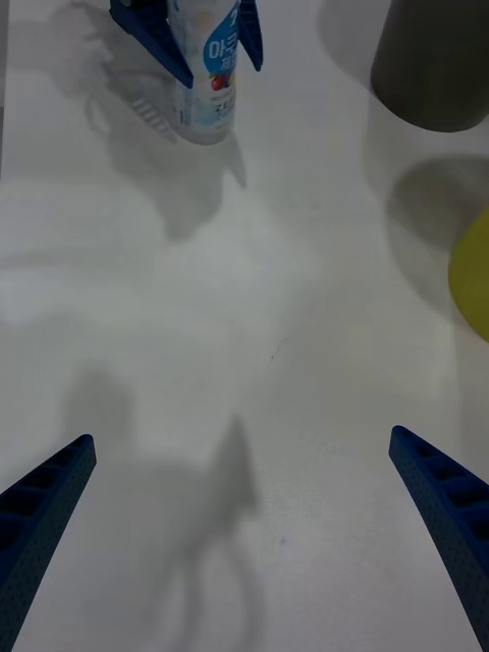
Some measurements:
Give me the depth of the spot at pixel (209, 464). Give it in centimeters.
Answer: 30.6 cm
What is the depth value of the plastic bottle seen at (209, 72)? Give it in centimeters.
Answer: 34.4 cm
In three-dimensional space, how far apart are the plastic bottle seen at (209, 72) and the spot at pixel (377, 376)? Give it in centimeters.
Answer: 30.2 cm
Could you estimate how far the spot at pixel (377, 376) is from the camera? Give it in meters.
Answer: 0.349 m
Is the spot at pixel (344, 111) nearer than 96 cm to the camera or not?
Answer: Yes
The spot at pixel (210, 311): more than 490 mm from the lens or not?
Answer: No
